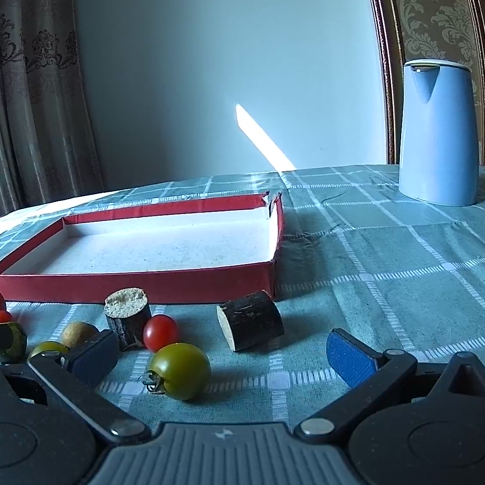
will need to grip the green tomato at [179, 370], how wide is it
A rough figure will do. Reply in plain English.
roughly 3 cm
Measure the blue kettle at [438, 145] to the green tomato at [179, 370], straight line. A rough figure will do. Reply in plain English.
Around 47 cm.
